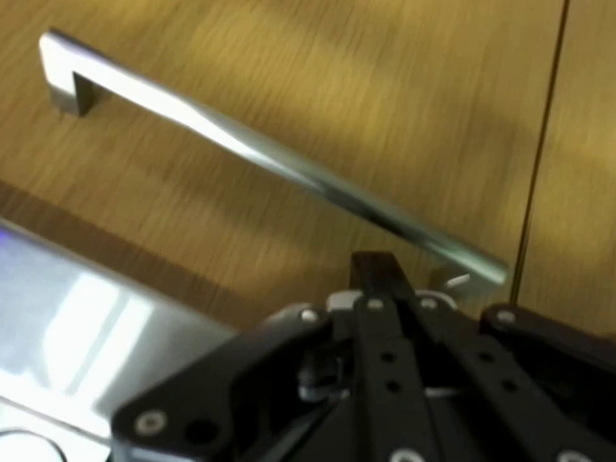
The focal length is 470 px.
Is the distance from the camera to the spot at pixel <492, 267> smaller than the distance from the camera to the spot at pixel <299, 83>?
Yes
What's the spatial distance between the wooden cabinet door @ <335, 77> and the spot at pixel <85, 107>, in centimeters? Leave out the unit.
11.1
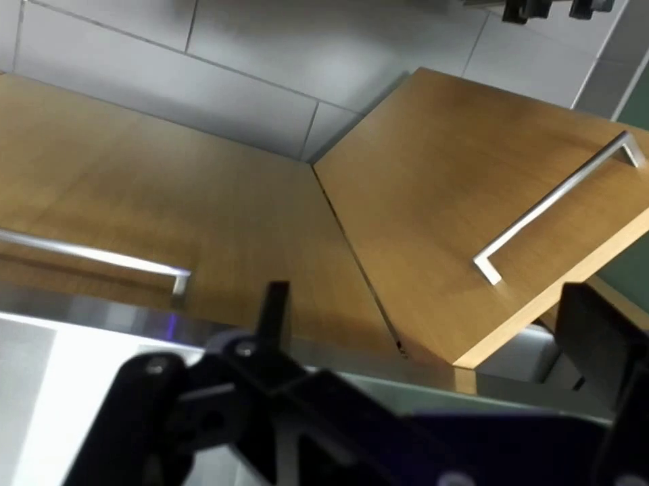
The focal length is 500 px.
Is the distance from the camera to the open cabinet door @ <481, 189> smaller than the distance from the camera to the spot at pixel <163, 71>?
Yes
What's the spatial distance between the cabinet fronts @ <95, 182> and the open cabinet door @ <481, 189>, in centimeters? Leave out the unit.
44.6
